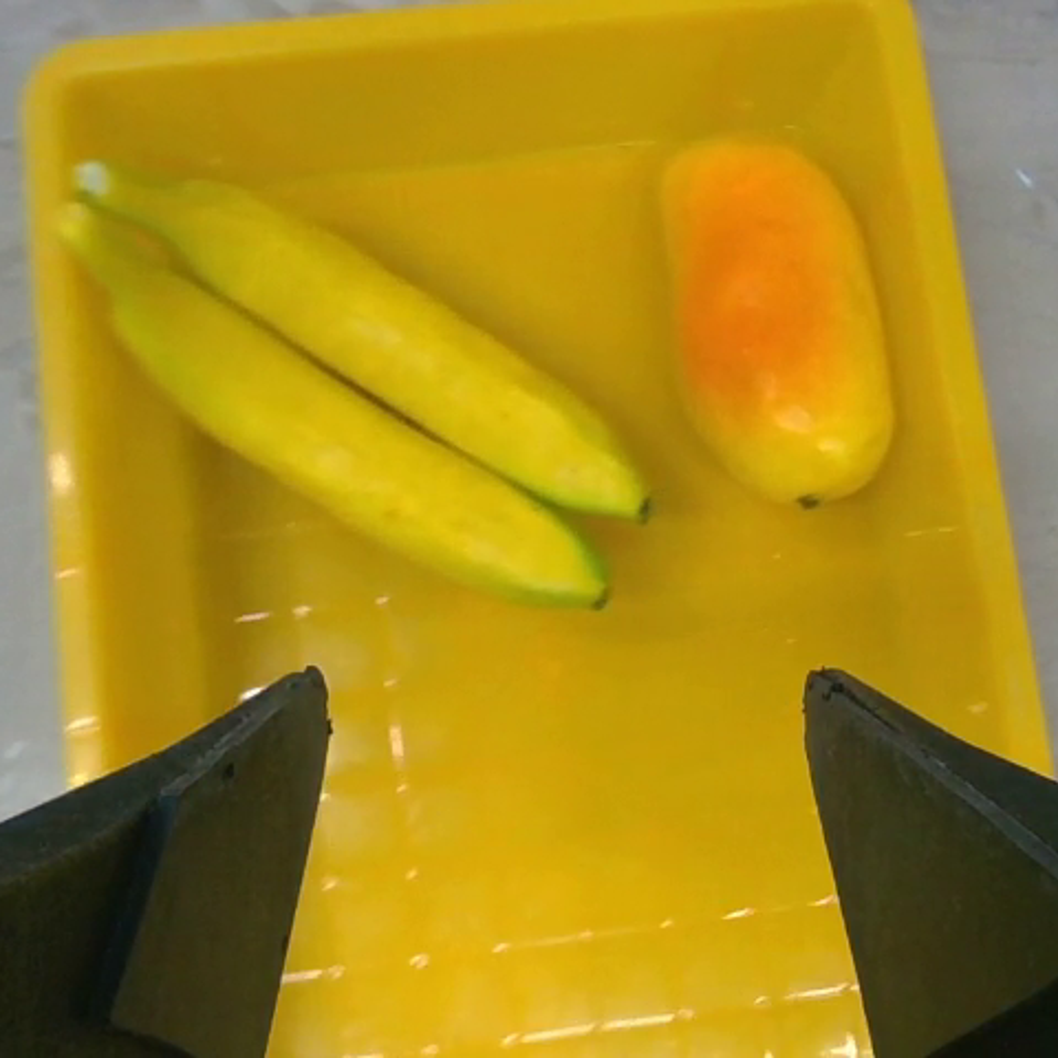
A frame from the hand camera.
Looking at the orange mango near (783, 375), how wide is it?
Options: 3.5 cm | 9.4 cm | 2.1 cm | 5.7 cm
5.7 cm
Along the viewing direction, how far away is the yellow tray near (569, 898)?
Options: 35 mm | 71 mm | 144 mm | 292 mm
292 mm
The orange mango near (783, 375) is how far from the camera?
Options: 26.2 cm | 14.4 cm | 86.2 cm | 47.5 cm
26.2 cm
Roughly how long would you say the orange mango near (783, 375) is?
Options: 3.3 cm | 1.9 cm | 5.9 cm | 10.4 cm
10.4 cm
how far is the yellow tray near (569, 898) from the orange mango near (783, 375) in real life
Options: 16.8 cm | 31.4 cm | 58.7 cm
16.8 cm
